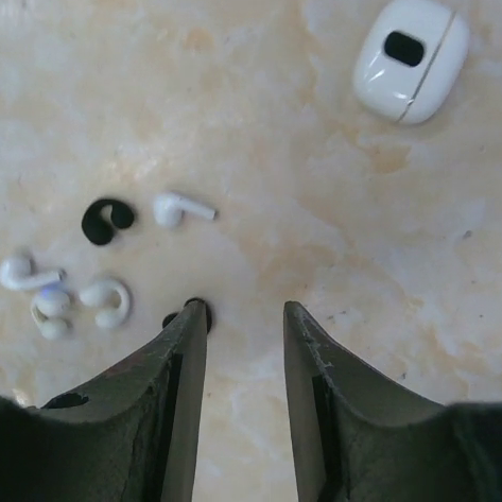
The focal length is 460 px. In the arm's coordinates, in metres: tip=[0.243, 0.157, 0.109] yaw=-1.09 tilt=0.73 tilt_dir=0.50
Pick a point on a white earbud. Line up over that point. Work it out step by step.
White earbud: pixel (171, 204)
Where the gripper would land: (250, 264)
Offset right in the picture ≈ -0.040 m
Offset up in the picture ≈ 0.032 m
Picture right, in the arm's axes = (cos(yaw), sin(yaw)) = (cos(-1.09), sin(-1.09)) = (0.462, -0.887)
Picture up, in the arm's axes = (-sin(yaw), cos(yaw)) = (0.887, 0.462)
Move = offset right · picture right + offset up · picture up = -0.040 · (0.462, -0.887) + 0.032 · (0.887, 0.462) = (0.010, 0.050) m
Goal = tip + move = (0.243, 0.157) + (0.010, 0.050) = (0.253, 0.207) m
Length of the move = √(0.010² + 0.050²) = 0.051 m
Lined up already (within 0.02 m)? 0.051 ≥ 0.02, so no
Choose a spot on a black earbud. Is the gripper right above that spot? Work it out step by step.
Black earbud: pixel (99, 231)
Where the gripper would land: (250, 264)
Offset right in the picture ≈ -0.078 m
Offset up in the picture ≈ 0.018 m
Picture right, in the arm's axes = (cos(yaw), sin(yaw)) = (cos(-1.09), sin(-1.09)) = (0.462, -0.887)
Picture up, in the arm's axes = (-sin(yaw), cos(yaw)) = (0.887, 0.462)
Move = offset right · picture right + offset up · picture up = -0.078 · (0.462, -0.887) + 0.018 · (0.887, 0.462) = (-0.020, 0.078) m
Goal = tip + move = (0.243, 0.157) + (-0.020, 0.078) = (0.223, 0.235) m
Length of the move = √((-0.020)² + 0.078²) = 0.081 m
Lined up (within 0.02 m)? 0.081 ≥ 0.02, so no
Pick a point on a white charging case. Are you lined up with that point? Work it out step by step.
White charging case: pixel (411, 58)
Where the gripper would land: (250, 264)
Offset right in the picture ≈ 0.071 m
Offset up in the picture ≈ 0.098 m
Picture right, in the arm's axes = (cos(yaw), sin(yaw)) = (cos(-1.09), sin(-1.09)) = (0.462, -0.887)
Picture up, in the arm's axes = (-sin(yaw), cos(yaw)) = (0.887, 0.462)
Move = offset right · picture right + offset up · picture up = 0.071 · (0.462, -0.887) + 0.098 · (0.887, 0.462) = (0.120, -0.018) m
Goal = tip + move = (0.243, 0.157) + (0.120, -0.018) = (0.363, 0.139) m
Length of the move = √(0.120² + (-0.018)²) = 0.121 m
Lined up (within 0.02 m)? 0.121 ≥ 0.02, so no
